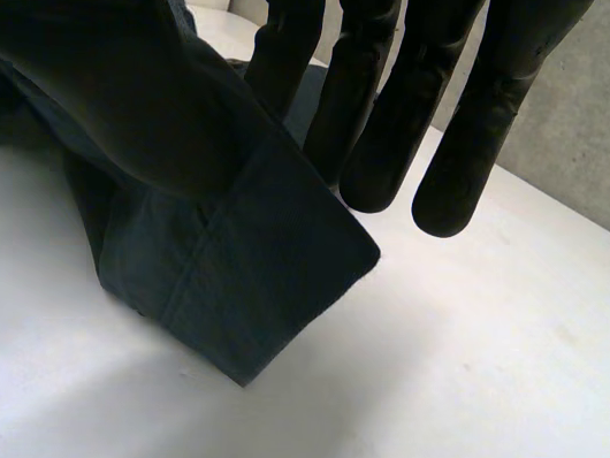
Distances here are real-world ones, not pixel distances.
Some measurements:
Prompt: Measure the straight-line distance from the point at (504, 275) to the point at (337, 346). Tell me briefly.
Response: Roughly 0.189 m in a straight line.

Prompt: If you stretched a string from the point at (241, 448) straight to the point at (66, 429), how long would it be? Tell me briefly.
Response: Around 0.062 m.

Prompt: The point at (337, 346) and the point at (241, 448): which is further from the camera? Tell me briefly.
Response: Probably the point at (337, 346).

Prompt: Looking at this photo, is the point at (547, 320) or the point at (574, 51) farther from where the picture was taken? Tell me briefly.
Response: I'd go with the point at (574, 51).

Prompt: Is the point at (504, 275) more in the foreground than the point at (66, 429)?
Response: No.

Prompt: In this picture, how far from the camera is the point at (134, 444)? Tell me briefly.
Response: That's 0.160 m.

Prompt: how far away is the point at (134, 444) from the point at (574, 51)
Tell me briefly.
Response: Close to 0.641 m.

